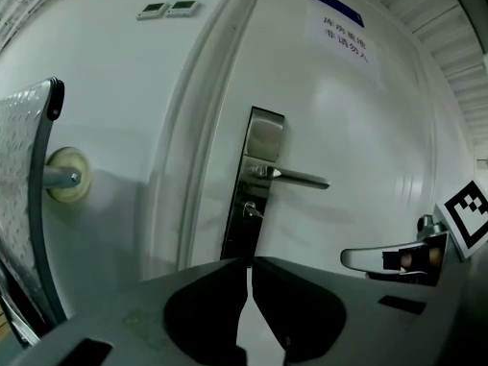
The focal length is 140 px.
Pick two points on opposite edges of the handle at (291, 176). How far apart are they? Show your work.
Real size ≈ 14.7 cm
Endpoints: (248, 168), (329, 183)
Size in pixels = √((329 − 248)² + (183 − 168)²) = 82 px
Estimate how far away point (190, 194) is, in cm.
27.4
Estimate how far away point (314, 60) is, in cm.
27.9
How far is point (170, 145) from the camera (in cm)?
26.3
